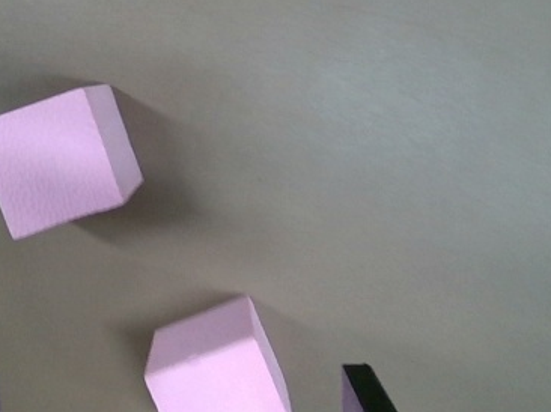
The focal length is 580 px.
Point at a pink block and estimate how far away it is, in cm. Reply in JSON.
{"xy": [57, 155], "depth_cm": 27.1}
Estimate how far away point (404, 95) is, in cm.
32.3
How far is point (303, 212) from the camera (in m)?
0.34
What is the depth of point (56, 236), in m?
0.34
